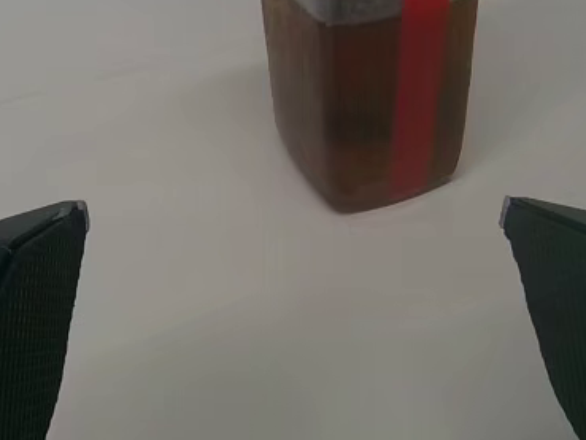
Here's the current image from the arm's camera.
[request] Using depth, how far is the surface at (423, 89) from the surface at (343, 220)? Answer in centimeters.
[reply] 4.5cm
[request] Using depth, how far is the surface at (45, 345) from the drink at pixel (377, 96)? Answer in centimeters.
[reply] 10.5cm
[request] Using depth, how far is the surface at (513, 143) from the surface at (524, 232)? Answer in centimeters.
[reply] 10.9cm
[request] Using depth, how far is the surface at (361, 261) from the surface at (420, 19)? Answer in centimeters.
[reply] 6.5cm
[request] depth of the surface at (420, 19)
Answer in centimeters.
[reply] 14.8cm
